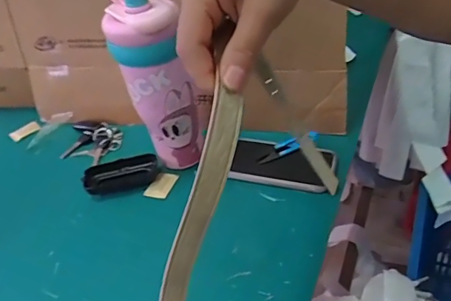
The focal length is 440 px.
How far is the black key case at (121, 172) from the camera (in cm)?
67.8
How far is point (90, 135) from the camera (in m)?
0.754
